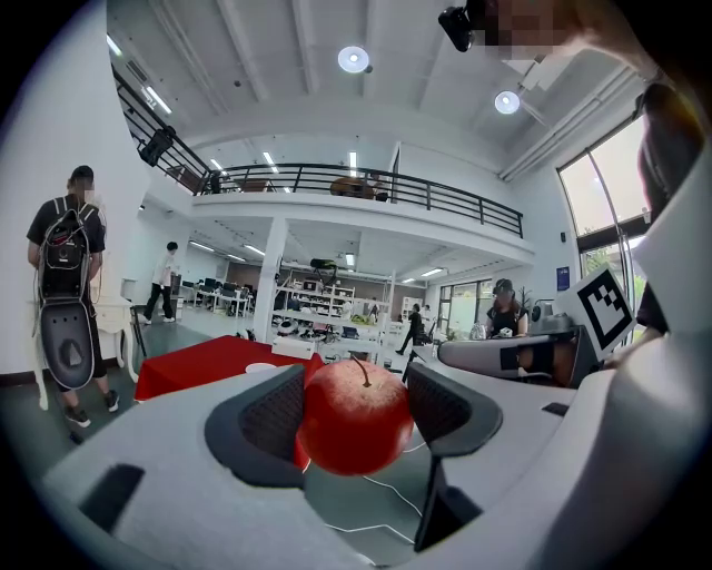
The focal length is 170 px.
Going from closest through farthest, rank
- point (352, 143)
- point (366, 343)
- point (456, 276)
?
point (366, 343), point (352, 143), point (456, 276)

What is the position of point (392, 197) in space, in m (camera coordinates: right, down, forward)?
(0.696, -1.633, 2.987)

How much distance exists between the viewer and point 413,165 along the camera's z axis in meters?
3.31

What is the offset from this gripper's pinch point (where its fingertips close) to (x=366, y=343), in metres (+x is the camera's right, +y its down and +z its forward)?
(0.196, 1.110, 2.984)

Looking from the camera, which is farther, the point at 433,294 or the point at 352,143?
the point at 433,294

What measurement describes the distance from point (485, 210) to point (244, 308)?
27.521ft

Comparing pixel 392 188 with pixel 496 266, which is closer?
pixel 392 188

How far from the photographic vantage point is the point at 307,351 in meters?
0.95

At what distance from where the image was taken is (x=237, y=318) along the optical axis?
5.25m

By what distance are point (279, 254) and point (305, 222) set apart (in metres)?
0.72

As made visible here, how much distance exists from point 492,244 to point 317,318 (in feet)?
11.99

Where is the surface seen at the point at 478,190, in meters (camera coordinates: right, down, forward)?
(3.032, -2.263, 3.297)

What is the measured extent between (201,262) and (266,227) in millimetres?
4514

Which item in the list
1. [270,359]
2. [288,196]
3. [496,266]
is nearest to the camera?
[270,359]

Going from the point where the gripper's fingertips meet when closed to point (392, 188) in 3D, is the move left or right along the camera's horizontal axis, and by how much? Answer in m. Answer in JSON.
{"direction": "right", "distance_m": 0.697}

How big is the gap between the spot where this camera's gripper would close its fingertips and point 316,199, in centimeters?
298.7

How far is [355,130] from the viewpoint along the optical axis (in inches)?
138.31

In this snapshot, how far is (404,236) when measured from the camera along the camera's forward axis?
113.10 inches

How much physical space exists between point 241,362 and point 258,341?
2.13 meters

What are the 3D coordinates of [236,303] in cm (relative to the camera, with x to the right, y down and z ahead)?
(-473.8, 82.7, 583.7)

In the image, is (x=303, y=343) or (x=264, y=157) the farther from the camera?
(x=264, y=157)

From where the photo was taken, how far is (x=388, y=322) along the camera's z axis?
2.67 metres

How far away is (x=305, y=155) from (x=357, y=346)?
21.631 feet

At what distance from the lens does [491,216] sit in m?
3.06

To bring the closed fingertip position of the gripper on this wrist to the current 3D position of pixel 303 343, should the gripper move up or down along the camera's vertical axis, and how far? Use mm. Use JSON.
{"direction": "down", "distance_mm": 338}

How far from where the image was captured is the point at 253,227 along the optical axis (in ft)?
12.83

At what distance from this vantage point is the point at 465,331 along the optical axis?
5.22m
